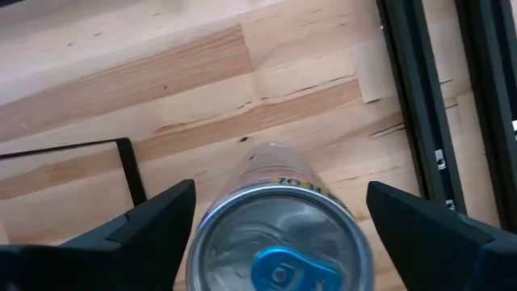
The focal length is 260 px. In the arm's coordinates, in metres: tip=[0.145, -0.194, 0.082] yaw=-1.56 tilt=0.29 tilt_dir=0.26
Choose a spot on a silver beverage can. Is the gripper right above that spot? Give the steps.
Silver beverage can: pixel (279, 242)
Where the gripper would land: (289, 190)
Offset right in the picture ≈ -0.004 m
Offset up in the picture ≈ -0.006 m
Picture right, in the arm's axes = (cos(yaw), sin(yaw)) = (cos(-1.56), sin(-1.56)) = (0.011, -1.000)
Picture up, in the arm's axes = (-sin(yaw), cos(yaw)) = (1.000, 0.011)
Move = offset right * picture right + offset up * picture up = -0.004 * (0.011, -1.000) + (-0.006) * (1.000, 0.011) = (-0.006, 0.004) m
Target = tip + move = (0.145, -0.194) + (-0.006, 0.004) = (0.139, -0.190) m
Length of the move = sqrt((-0.006)^2 + 0.004^2) = 0.007 m
Lined up (within 0.02 m)? 0.007 < 0.02, so yes
